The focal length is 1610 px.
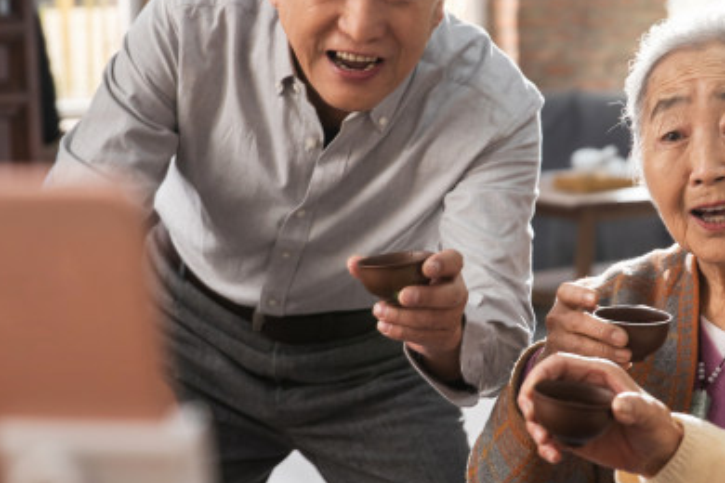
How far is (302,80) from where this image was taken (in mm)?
2347

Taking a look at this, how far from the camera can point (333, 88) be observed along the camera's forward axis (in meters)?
2.13

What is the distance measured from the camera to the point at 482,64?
2.40 m

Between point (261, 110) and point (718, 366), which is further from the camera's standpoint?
point (261, 110)

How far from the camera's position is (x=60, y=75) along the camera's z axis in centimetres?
743

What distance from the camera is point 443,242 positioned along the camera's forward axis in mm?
2347

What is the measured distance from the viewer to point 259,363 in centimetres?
243

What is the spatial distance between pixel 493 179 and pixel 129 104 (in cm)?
54

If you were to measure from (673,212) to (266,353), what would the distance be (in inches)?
29.1

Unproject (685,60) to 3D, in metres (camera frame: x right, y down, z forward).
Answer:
(0.40, -0.22, 1.97)

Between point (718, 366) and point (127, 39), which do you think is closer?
point (718, 366)

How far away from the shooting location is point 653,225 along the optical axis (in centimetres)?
713

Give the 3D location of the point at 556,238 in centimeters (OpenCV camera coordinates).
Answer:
(84, -1, 691)

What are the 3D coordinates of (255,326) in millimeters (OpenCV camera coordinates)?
(-161, 128, 2438)

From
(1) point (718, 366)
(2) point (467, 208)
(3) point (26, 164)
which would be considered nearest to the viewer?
(1) point (718, 366)

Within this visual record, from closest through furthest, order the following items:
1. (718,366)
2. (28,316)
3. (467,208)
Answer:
1. (28,316)
2. (718,366)
3. (467,208)

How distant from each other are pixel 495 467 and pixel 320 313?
2.07 ft

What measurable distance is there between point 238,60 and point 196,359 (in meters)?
0.47

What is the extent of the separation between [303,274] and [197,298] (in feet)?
0.64

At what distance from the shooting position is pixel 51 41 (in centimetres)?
739

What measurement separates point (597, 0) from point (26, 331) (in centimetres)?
788

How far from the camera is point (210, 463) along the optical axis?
8.05ft

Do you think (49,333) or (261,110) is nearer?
(49,333)
